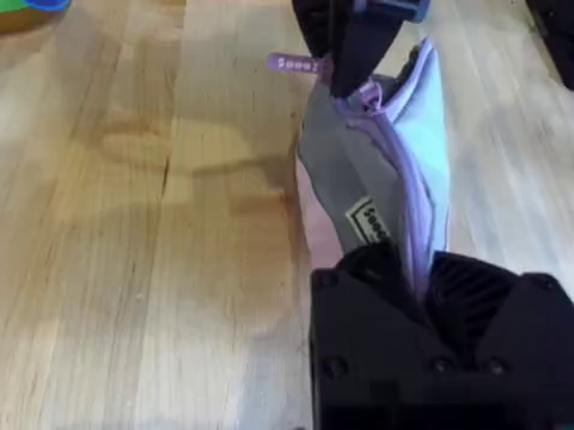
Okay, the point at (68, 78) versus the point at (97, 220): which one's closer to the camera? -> the point at (97, 220)
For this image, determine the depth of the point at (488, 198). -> roughly 34.4 cm
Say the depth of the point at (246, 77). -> roughly 35.7 cm
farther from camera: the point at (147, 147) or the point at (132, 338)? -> the point at (147, 147)
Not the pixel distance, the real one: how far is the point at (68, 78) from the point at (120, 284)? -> roughly 16.7 cm
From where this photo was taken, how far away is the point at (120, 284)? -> roughly 26.7 cm
